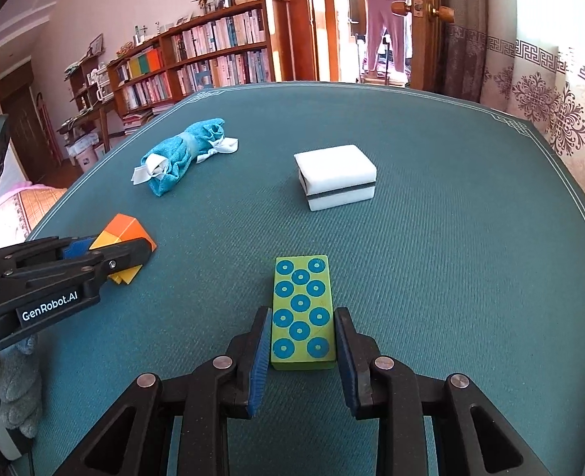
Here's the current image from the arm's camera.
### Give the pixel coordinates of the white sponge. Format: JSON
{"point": [336, 175]}

